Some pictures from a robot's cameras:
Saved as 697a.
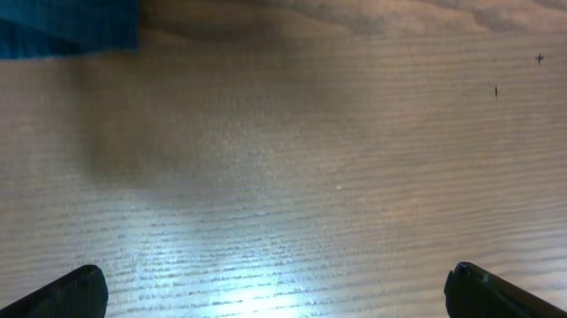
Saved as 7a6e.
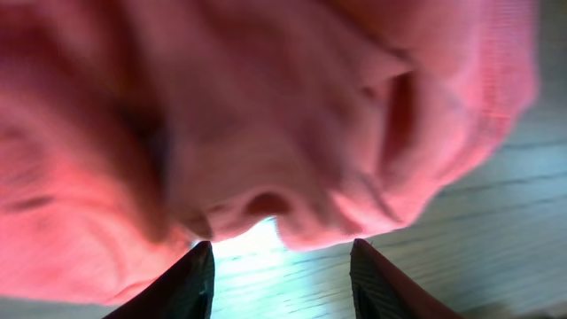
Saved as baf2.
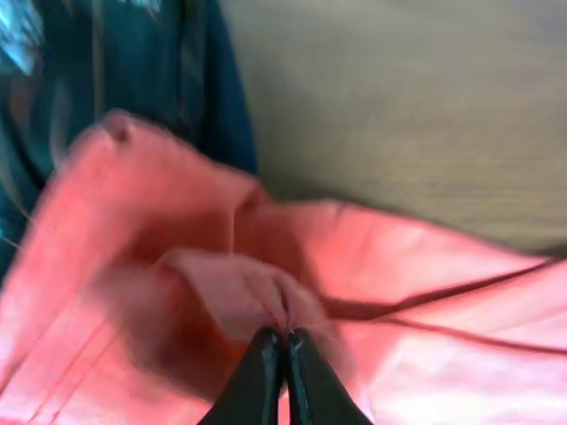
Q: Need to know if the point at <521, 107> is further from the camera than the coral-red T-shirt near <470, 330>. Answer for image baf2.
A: yes
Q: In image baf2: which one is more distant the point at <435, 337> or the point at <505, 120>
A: point at <505, 120>
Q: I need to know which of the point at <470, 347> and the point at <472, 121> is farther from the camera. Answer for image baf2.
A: point at <472, 121>
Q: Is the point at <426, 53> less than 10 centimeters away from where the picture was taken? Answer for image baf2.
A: no
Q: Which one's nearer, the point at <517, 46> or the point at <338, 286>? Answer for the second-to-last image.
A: point at <517, 46>
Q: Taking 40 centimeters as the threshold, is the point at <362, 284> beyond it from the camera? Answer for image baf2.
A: no
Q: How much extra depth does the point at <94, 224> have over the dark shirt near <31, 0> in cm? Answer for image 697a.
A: 3.7
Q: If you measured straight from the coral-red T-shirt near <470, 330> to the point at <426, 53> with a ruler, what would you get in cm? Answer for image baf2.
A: 17.1
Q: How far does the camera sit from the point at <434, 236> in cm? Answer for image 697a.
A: 22.2
